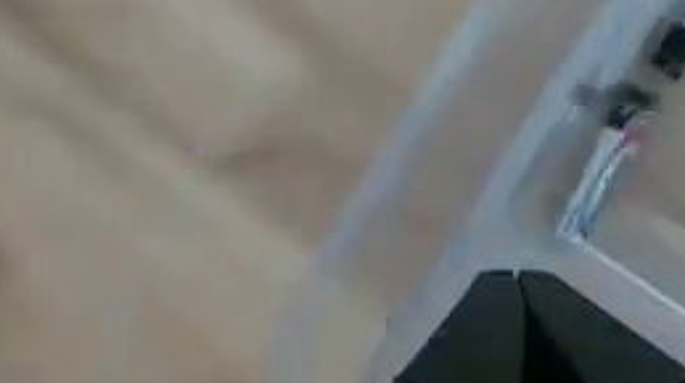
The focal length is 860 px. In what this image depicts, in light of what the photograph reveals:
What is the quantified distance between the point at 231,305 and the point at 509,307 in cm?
17.4

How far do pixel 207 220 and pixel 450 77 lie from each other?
0.268ft

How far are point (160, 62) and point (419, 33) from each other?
75 mm

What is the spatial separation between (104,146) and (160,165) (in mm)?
18

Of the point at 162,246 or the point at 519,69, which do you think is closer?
the point at 519,69

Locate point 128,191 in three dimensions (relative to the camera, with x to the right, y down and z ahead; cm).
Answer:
(-6.1, 0.0, 25.9)

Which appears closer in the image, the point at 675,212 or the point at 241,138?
the point at 675,212

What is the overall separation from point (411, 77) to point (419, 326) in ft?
0.229

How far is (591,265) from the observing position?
228 millimetres

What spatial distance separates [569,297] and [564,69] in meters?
0.138

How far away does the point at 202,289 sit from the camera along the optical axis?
0.258 metres

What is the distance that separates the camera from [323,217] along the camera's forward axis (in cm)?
24.5

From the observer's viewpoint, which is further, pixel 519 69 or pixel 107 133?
pixel 107 133

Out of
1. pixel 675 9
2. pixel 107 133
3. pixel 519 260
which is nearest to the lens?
pixel 675 9

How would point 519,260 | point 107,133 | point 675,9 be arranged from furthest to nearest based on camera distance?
1. point 107,133
2. point 519,260
3. point 675,9

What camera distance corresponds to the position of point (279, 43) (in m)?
0.240

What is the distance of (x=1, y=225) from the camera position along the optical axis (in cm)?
27.1

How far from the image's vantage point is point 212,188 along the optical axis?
0.252 metres

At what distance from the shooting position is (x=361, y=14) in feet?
0.763

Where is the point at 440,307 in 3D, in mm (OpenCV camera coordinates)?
(28, 32, 240)

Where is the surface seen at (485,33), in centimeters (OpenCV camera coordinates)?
(3.8, -4.2, 22.5)

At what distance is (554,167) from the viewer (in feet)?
0.741

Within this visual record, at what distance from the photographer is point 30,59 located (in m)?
0.260
